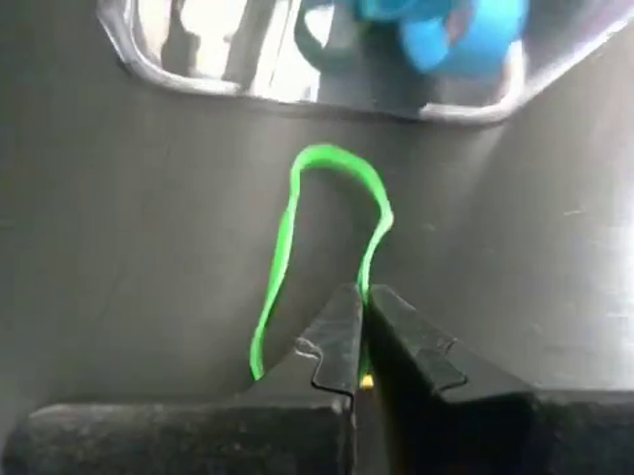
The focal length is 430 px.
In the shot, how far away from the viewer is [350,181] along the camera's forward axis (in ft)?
0.445

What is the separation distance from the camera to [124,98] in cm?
13.4

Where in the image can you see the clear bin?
(304, 66)

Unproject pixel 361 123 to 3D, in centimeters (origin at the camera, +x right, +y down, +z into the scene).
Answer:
(1.5, -3.8, 14.3)

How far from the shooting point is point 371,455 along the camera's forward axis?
0.109 meters

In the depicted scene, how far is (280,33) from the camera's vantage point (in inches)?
5.91

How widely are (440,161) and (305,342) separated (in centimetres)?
9.2

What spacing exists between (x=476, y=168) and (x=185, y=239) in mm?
97

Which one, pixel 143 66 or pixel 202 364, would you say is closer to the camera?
pixel 202 364

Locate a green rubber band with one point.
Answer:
[304, 226]

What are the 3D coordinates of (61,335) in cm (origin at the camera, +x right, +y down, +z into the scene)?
(-6.4, 2.5, 10.9)

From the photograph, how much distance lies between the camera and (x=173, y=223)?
123 mm

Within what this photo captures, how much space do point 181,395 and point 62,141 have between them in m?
0.081

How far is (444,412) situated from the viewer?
58 millimetres

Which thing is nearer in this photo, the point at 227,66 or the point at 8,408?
the point at 8,408

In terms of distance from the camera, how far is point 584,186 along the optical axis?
0.488 ft

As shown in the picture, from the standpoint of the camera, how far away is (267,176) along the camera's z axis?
13.2cm

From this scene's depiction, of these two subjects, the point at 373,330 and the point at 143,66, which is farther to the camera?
the point at 143,66

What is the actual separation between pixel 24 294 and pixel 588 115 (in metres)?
0.196
